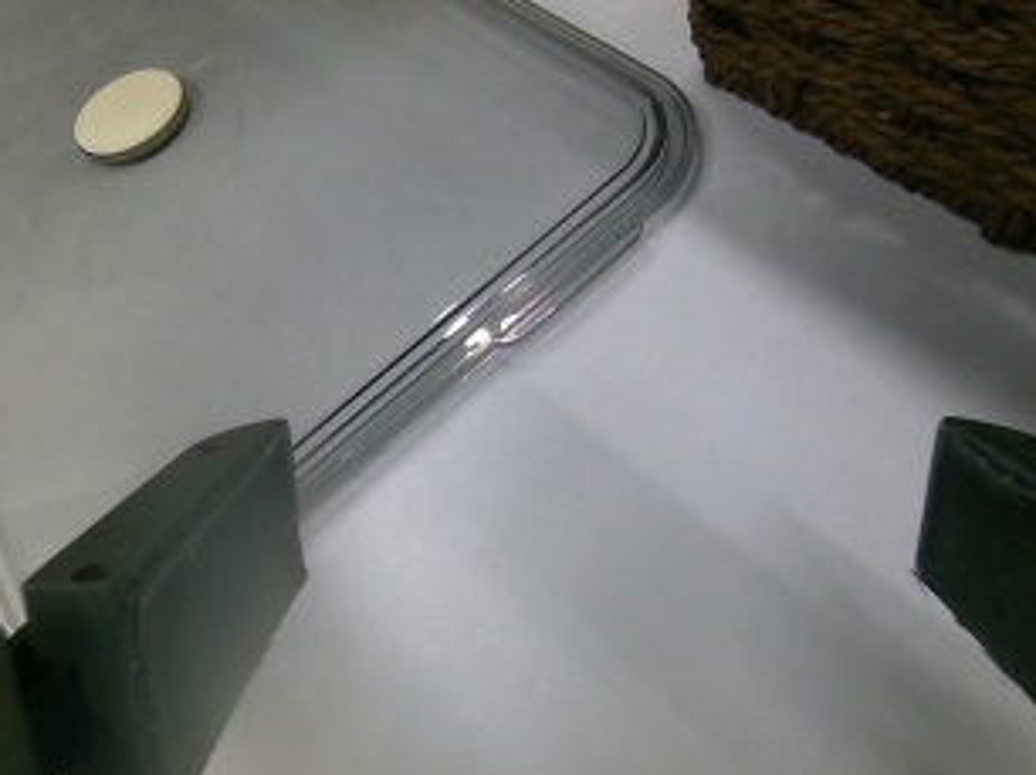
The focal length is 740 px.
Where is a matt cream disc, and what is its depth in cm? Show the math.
Location: (130, 113)
Edge pixels: (93, 156), (175, 75)
Span in pixels = sqrt((175 - 93)^2 + (156 - 75)^2) = 115 px
True span: about 3.5 cm
Distance from the camera = focal length * true span / span in pixels = 740 * 3.5 / 115 = 22.5 cm
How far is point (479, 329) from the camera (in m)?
0.160
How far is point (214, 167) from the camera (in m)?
0.206
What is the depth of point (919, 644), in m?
0.116
